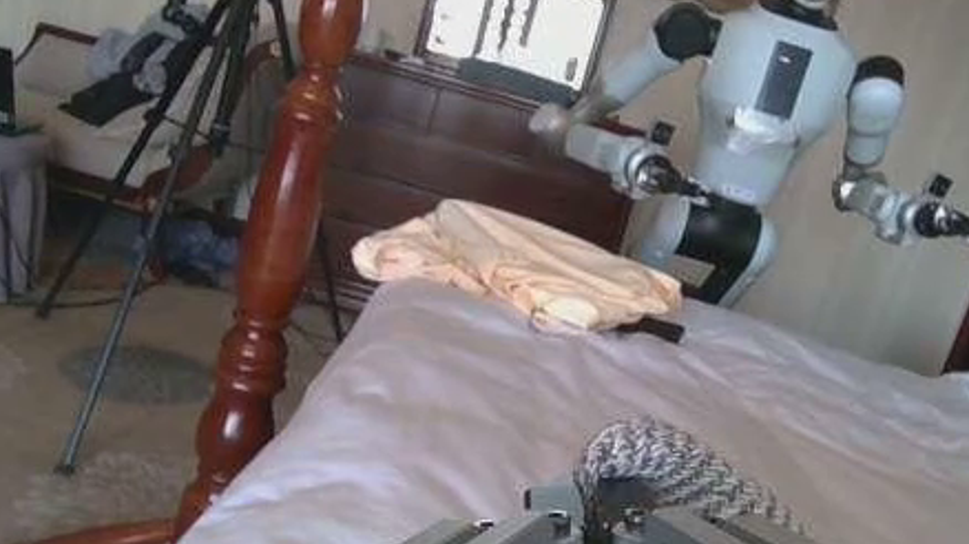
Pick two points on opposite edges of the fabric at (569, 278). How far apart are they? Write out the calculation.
Physical size ≈ 47.6 cm
Edge pixels: (385, 231), (674, 306)
Size in pixels = √((674 − 385)² + (306 − 231)²) = 299 px
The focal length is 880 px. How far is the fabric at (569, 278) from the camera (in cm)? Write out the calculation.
Distance = focal length × physical size / size in pixels = 880 × 47.6 / 299 = 140.1 cm
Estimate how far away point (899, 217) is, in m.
1.67
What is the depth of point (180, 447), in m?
1.84
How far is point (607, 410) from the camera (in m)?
0.92
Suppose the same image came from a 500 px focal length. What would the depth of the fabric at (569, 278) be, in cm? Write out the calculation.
Distance = focal length × physical size / size in pixels = 500 × 47.6 / 299 = 79.6 cm
